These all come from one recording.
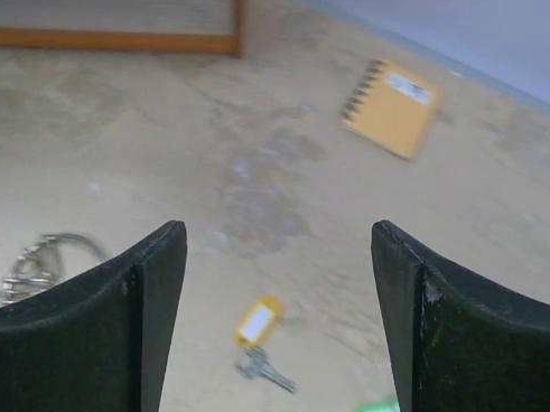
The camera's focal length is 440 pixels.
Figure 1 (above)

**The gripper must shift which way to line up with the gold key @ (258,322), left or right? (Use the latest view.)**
left

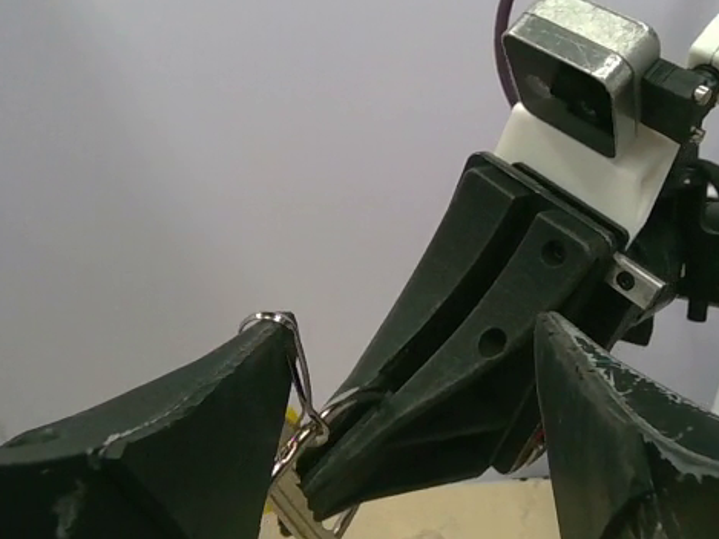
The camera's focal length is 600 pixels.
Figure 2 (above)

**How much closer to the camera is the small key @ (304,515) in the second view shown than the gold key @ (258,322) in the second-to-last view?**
20.4 cm

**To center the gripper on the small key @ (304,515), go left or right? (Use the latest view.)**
left

